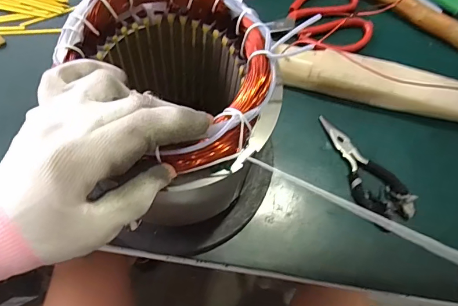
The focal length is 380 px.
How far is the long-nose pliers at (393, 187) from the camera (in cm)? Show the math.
Edge pixels: (318, 120), (416, 201)
Real span across the view ≈ 12.9 cm
Apparent span = √((416 - 318)² + (201 - 120)²) = 127 px
Depth = focal length · real span / apparent span = 380 · 12.9 / 127 = 38.6 cm
